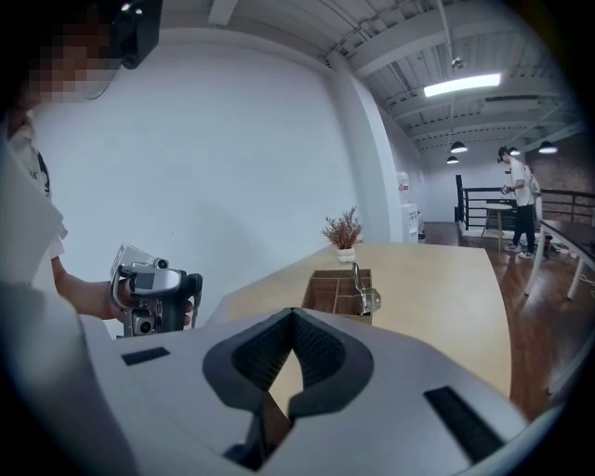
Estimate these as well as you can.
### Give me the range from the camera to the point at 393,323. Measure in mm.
300 mm.

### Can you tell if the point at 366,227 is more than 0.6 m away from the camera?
Yes.

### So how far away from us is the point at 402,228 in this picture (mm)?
1462 mm.

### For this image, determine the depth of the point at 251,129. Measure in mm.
681 mm.

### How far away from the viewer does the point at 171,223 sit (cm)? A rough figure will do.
51 cm.

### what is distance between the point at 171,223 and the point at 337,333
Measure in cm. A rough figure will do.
75 cm.

